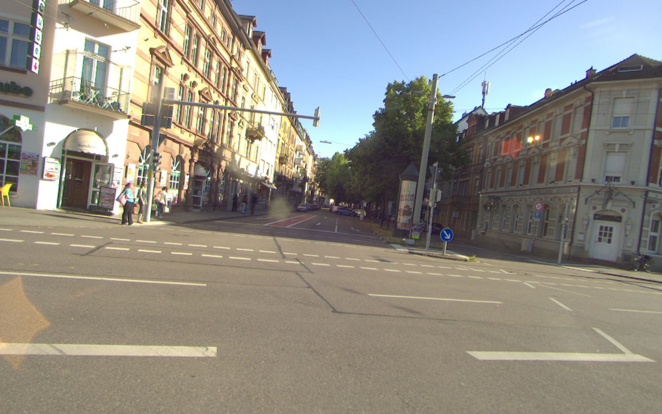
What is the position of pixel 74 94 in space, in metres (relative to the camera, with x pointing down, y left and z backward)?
(-4.41, 10.43, -15.93)

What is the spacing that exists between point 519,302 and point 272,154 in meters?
49.0

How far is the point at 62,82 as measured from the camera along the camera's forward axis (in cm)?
1560

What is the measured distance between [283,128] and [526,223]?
39386 millimetres

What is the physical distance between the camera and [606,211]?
2513 centimetres

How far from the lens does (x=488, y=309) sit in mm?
7294

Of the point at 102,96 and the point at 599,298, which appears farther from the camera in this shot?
the point at 102,96

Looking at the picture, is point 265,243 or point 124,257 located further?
point 265,243

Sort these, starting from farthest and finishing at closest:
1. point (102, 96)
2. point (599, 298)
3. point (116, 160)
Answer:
1. point (116, 160)
2. point (102, 96)
3. point (599, 298)

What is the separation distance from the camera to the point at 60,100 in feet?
51.0

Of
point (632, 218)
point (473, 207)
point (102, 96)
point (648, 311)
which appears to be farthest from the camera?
point (473, 207)

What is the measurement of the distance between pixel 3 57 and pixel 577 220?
32934 mm

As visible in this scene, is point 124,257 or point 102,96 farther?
point 102,96

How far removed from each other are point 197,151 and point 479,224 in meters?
31.2

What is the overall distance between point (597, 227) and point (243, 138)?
30188 mm

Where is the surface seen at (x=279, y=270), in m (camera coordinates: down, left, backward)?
(1.36, 1.15, -8.68)

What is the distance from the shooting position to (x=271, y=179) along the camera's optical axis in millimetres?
57010

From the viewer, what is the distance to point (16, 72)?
15.2 metres

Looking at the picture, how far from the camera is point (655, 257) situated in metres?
24.4

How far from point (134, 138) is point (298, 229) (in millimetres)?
9645

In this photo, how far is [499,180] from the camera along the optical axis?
40.4 meters

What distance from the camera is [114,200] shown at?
679 inches

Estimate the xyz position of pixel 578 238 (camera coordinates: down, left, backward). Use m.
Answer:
(1.99, -16.04, -25.82)
